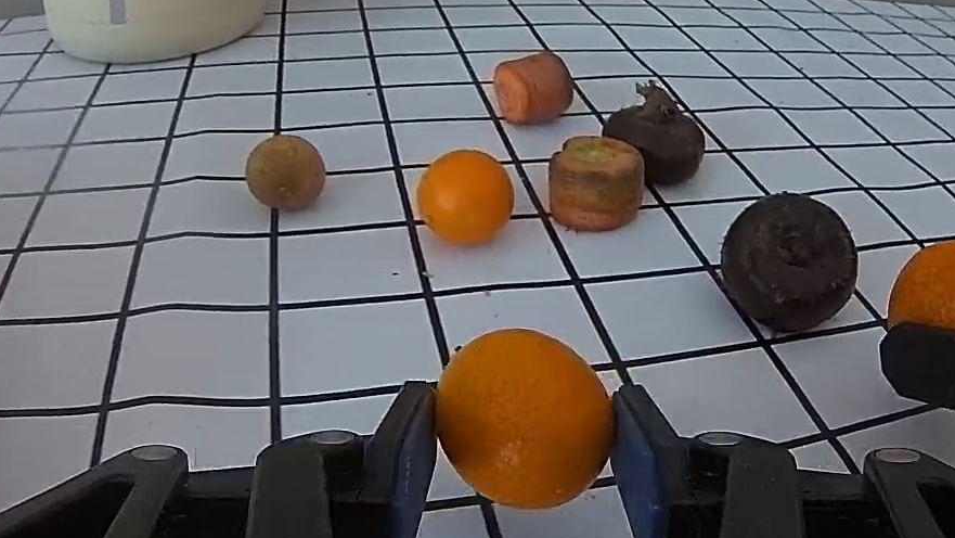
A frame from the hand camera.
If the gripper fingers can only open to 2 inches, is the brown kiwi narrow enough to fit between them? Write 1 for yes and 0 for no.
1

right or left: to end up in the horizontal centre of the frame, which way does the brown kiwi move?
right

